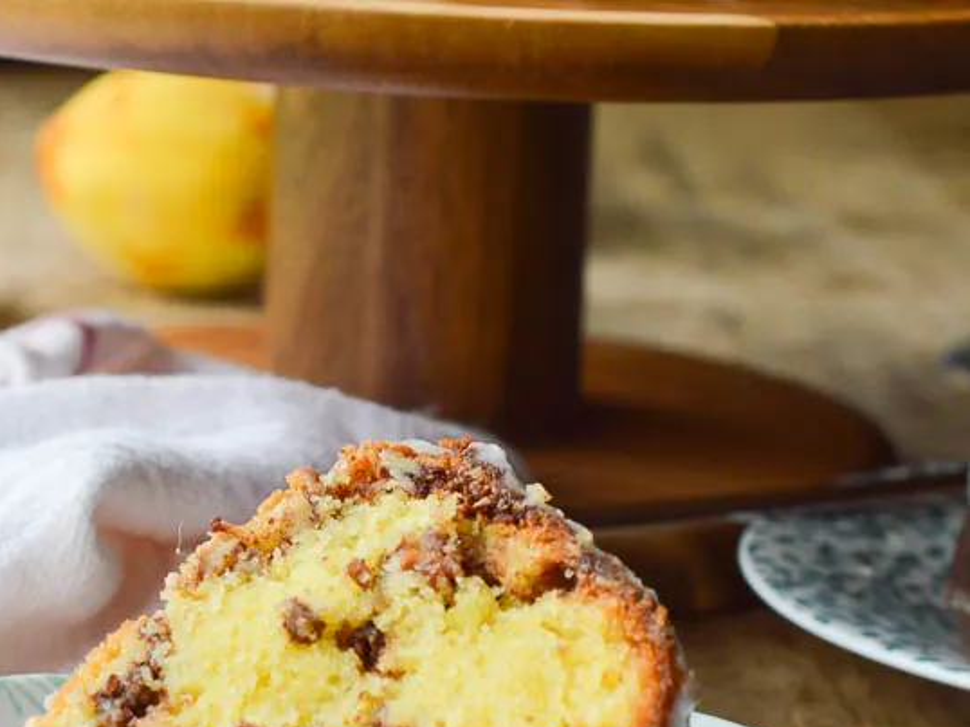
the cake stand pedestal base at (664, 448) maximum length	17.6 cm
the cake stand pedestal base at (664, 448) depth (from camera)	77.5 cm
